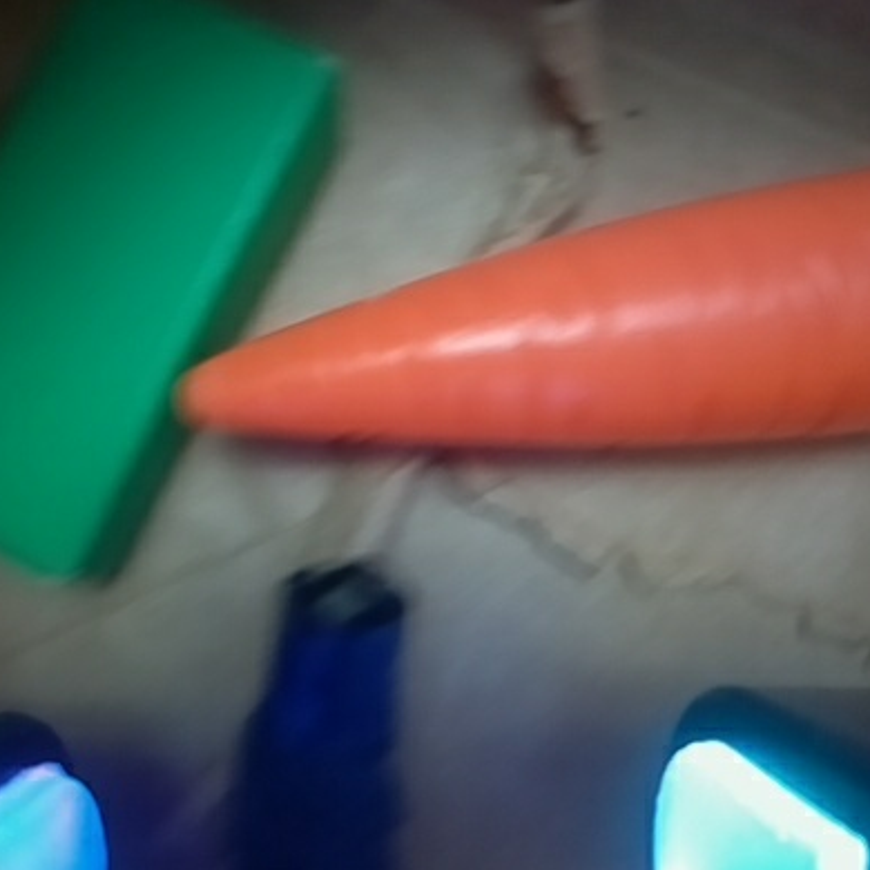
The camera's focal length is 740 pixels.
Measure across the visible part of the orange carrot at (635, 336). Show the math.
Real span ≈ 2.3 cm
Opposite edges: (615, 221), (655, 450)
Span in the image = sqrt((655 - 615)^2 + (450 - 221)^2) = 232 px
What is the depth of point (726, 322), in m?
0.066
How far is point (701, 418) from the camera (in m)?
0.070
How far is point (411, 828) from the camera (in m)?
0.091
